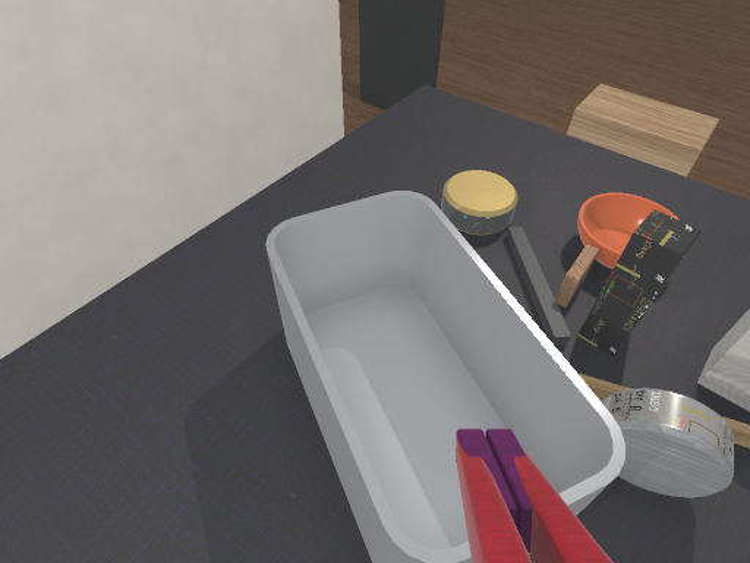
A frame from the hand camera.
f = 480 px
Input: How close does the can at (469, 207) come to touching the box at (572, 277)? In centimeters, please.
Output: 9.0 centimetres.
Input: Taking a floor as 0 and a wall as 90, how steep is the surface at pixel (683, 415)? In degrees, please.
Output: 4°.
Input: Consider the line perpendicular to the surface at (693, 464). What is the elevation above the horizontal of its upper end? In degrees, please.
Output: 0°.
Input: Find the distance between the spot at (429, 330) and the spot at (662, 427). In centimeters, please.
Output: 20.1 centimetres.
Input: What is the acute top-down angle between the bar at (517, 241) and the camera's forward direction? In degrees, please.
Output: 6°.
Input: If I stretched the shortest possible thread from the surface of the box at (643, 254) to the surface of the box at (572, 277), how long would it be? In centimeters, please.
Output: 2.5 centimetres.
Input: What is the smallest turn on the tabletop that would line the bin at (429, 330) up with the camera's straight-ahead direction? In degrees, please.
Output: 25°.
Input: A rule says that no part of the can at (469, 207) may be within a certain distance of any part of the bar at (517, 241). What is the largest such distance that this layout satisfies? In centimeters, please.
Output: 0.6 centimetres.
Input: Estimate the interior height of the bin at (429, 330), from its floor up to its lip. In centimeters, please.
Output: 11.4 centimetres.
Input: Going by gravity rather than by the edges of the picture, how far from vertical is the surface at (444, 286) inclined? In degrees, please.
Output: 0°.
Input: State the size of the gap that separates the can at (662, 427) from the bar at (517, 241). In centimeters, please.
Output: 8.2 centimetres.
